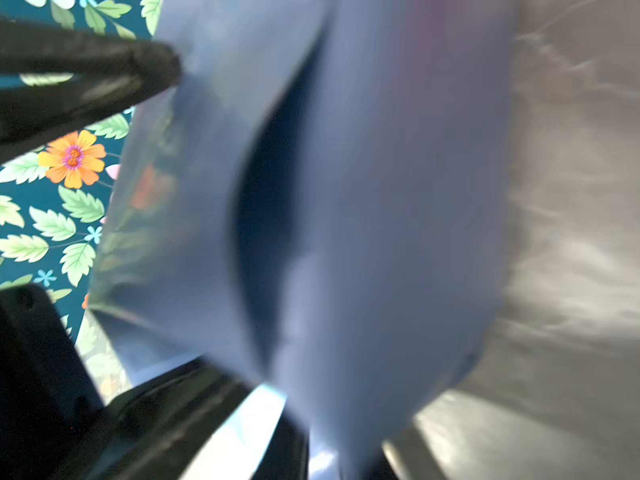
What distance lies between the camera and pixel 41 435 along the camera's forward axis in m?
0.089

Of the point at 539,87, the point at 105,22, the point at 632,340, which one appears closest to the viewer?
the point at 632,340

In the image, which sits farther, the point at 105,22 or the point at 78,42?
the point at 105,22

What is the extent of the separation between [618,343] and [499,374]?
2.7cm

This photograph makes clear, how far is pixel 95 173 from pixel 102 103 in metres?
0.594

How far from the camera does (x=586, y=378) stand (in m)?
0.066

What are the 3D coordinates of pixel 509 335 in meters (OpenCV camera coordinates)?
(0.054, 0.025, 0.077)

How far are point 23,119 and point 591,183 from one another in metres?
0.169

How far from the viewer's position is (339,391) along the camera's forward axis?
8.2 cm

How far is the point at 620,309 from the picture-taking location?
64mm

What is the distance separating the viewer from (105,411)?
0.099 meters

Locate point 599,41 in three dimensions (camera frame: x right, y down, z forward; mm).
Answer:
(80, -54, 74)

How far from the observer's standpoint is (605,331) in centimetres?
6.5

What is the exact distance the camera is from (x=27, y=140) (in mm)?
87

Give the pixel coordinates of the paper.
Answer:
[397, 208]

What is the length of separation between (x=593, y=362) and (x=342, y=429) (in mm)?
64

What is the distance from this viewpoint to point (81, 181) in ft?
1.707
